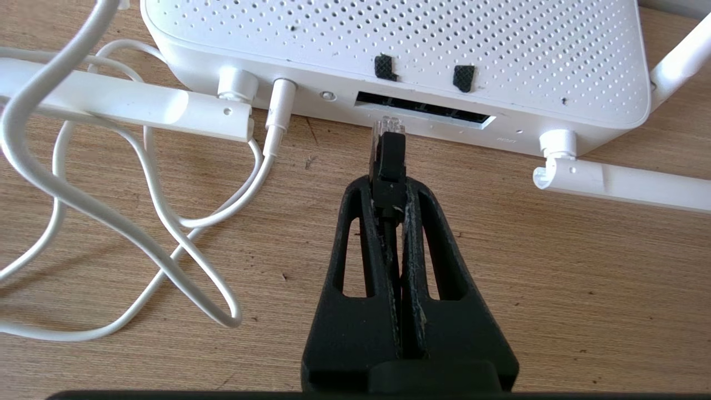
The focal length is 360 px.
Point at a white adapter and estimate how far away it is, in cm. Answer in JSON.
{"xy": [554, 51], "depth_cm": 14.7}
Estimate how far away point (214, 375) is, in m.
0.132
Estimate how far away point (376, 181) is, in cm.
11.7
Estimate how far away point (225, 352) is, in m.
0.135
